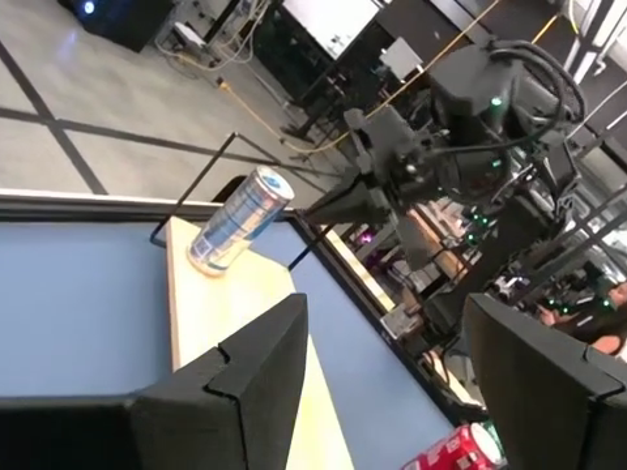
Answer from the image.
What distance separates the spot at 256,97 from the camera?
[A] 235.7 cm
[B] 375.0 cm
B
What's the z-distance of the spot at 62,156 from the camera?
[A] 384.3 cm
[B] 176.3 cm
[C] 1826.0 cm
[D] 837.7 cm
B
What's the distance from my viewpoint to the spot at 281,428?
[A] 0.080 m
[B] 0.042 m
A
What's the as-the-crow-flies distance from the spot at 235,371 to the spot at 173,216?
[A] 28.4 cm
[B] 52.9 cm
B
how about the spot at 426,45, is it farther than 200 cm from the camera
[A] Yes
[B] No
A
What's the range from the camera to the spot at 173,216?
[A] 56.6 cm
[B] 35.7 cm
A
